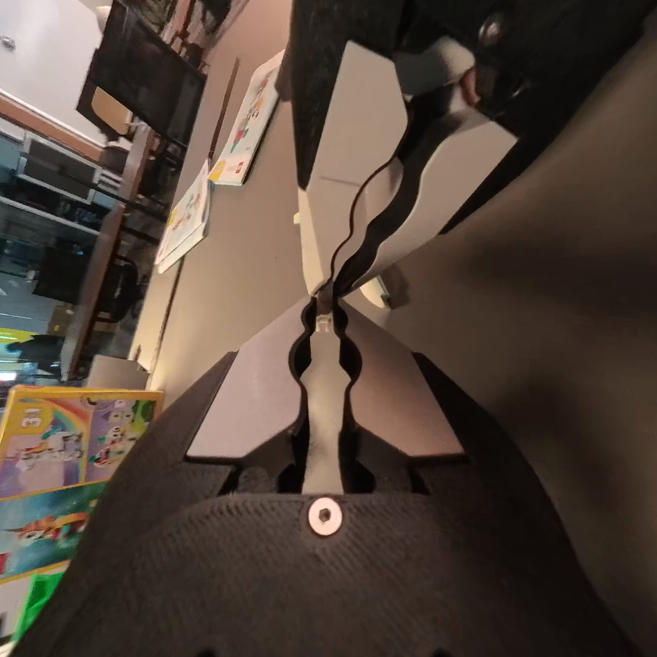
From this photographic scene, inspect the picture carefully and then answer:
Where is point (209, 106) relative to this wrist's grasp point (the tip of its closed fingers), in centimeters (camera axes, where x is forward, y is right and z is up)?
(39.0, -23.3, 42.2)

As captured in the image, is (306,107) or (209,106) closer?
(306,107)

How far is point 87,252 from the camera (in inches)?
194.88

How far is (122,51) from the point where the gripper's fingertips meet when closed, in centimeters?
217.0

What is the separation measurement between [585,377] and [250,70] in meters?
0.57

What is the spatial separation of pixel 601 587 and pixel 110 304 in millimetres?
3162

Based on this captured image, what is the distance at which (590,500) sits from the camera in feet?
0.32

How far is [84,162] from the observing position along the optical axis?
1.54 metres

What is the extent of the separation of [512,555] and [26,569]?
1.545 ft

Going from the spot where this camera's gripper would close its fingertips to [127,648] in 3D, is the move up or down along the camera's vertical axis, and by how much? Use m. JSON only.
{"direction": "down", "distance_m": 0.058}

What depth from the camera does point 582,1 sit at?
6.6 cm

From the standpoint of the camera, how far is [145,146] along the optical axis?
71.96 inches

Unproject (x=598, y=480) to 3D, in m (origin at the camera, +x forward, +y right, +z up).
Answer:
(0.097, 0.095, -0.053)

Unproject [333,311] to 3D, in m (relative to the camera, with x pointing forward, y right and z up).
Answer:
(0.137, 0.003, 0.009)

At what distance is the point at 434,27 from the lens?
0.228ft

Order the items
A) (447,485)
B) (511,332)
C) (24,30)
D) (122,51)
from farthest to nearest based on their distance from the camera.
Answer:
(24,30) → (122,51) → (511,332) → (447,485)

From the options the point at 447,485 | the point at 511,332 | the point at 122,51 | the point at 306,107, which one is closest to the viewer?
the point at 447,485

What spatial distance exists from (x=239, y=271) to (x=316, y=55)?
25.8 cm

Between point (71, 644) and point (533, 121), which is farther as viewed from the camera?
point (533, 121)

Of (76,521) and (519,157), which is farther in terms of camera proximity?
(76,521)

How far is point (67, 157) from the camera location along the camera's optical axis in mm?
1493

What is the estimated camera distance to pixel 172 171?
13.280 feet

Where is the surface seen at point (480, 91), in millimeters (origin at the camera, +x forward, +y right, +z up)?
(87, 48, 74)

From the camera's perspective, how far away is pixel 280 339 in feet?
0.34

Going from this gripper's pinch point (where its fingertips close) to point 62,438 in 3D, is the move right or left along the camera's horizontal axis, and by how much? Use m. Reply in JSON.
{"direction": "left", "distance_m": 0.297}

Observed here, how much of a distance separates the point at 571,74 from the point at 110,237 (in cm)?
245.0

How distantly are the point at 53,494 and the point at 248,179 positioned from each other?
0.42 metres
